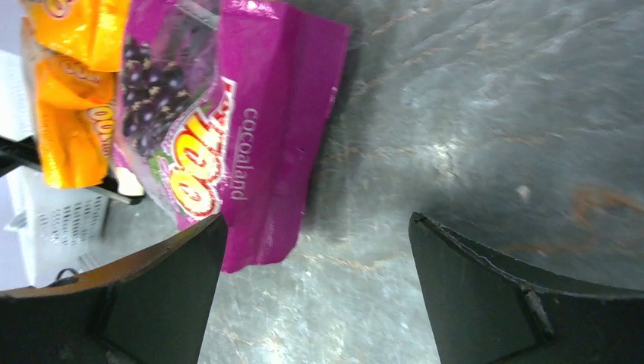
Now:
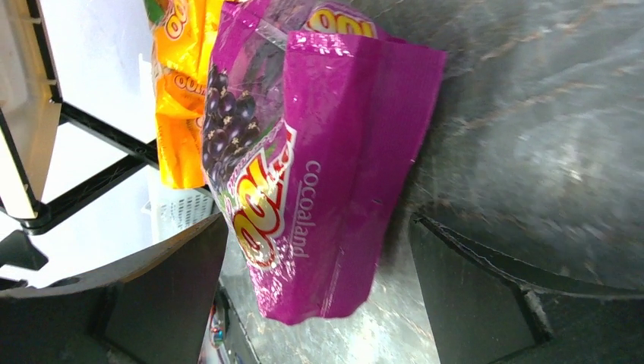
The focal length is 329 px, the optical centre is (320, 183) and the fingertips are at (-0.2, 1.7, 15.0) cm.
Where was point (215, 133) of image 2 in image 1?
[141, 104]
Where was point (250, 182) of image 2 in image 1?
[189, 135]
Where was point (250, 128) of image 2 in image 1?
[179, 96]
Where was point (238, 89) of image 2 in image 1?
[163, 60]
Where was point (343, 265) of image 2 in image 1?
[275, 211]
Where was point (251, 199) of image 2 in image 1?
[191, 152]
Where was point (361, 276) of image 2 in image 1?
[290, 221]
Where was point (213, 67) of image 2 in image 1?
[130, 40]
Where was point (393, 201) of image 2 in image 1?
[314, 149]
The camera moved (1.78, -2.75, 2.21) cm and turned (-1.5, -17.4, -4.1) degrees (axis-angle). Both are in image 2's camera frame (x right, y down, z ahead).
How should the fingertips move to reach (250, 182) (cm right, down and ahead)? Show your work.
In image 1: (189, 135)
Lens distortion: small
Without the rotation = (189, 135) rotated by (1.5, 17.4, 4.1) degrees = (299, 124)
Shift in y = 124 - 182 = -58 px
Pixels from centre = 124 - 183 = -59 px
Depth = (focal length × move down - pixels from centre × move ahead) / shift = (329 × (-2.75) - (-59) × 2.21) / (-58) = (-904.75 - (-130.39)) / (-58) = -774.36 / (-58) = 13.4 cm
Right of the camera = (x - centre x) × depth / focal length = (250 - 320) × 13.4 / 329 = -2.9 cm
Down from the camera = (y - centre y) × depth / focal length = (182 - 183) × 13.4 / 329 = 0.0 cm
Offset = (right, down, depth) - fingertips = (-2.9, 0.0, 13.4) - (-0.2, 1.7, 15.0) = (-2.7, -1.7, -1.6) cm
Is that point where the fingertips would close? no
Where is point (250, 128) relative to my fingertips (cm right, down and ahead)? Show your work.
In image 1: (179, 96)
Lens distortion: small
Without the rotation = (179, 96) rotated by (1.5, 17.4, 4.1) degrees = (292, 88)
Shift in x = 292 - 250 = 42 px
Pixels from centre = 292 - 320 = -28 px
Depth = (focal length × move right - pixels from centre × move ahead) / shift = (329 × 1.78 - (-28) × 2.21) / 42 = (585.62 - (-61.88)) / 42 = 647.5 / 42 = 15.4 cm
Right of the camera = (x - centre x) × depth / focal length = (250 - 320) × 15.4 / 329 = -3.3 cm
Down from the camera = (y - centre y) × depth / focal length = (128 - 183) × 15.4 / 329 = -2.6 cm
Offset = (right, down, depth) - fingertips = (-3.3, -2.6, 15.4) - (-0.2, 1.7, 15.0) = (-3.1, -4.3, 0.4) cm
Is that point where the fingertips would close? no
